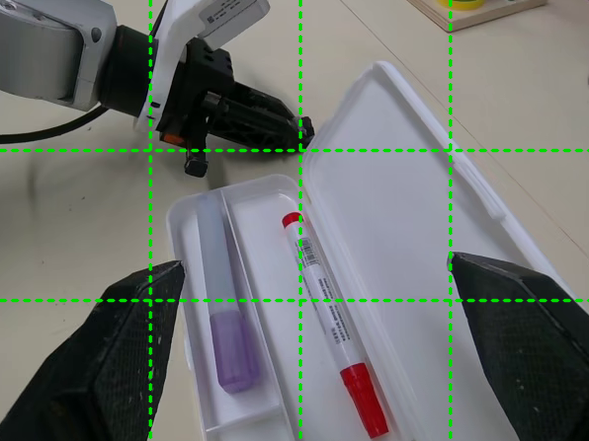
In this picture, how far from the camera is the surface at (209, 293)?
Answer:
21.2 cm
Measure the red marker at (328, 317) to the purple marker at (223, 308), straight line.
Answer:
5.8 cm
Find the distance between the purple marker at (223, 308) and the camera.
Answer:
20.4 cm
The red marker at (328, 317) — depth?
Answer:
21.2 cm
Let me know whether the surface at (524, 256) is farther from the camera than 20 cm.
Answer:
No
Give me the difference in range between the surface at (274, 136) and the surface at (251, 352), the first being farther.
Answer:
7.8 cm
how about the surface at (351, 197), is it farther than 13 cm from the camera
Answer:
Yes
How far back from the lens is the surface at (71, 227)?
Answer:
25.0 cm
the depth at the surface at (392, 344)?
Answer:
19.8 cm
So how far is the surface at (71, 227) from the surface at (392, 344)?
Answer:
21.2 cm
